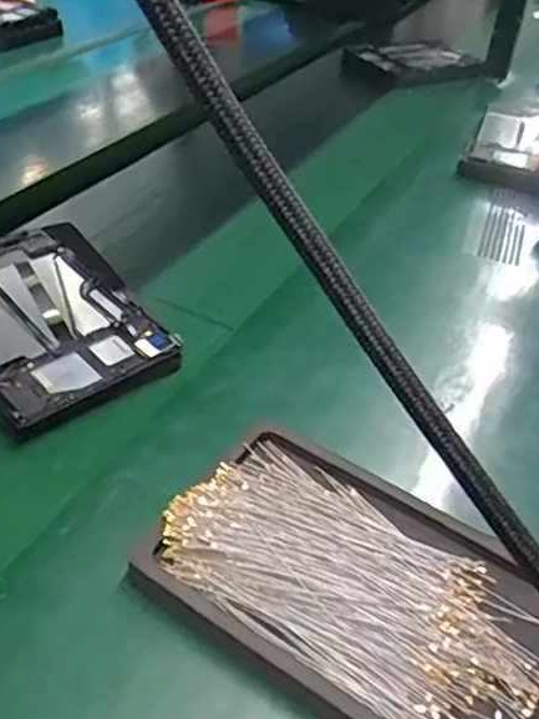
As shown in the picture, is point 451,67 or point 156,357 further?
point 451,67

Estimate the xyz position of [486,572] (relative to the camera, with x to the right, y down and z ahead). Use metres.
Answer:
(0.136, 0.133, 0.461)

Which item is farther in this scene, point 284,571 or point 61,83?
point 61,83

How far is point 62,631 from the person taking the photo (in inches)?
16.71

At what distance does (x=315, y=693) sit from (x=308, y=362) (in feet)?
0.93

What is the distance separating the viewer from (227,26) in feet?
5.27

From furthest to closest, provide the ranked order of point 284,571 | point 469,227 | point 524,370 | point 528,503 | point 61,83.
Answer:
1. point 61,83
2. point 469,227
3. point 524,370
4. point 528,503
5. point 284,571

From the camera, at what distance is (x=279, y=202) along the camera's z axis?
11.5 centimetres

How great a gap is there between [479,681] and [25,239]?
0.55 metres

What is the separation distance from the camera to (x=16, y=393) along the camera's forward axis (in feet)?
1.76

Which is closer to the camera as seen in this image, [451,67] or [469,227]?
[469,227]

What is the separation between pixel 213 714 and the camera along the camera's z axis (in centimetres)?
40.0

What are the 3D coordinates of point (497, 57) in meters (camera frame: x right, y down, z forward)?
(0.454, -0.601, 1.375)

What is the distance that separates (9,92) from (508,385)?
1316 millimetres

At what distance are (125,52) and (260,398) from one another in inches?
67.85

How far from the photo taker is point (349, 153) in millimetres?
920

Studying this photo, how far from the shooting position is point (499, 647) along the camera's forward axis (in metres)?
0.42

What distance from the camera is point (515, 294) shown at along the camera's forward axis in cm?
76.1

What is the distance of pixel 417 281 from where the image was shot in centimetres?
75.1

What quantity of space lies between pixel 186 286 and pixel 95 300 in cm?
13.2

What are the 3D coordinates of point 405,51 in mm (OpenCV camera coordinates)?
(253, -573, 1282)

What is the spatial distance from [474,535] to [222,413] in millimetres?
206

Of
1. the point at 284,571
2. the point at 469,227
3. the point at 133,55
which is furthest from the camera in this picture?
the point at 133,55
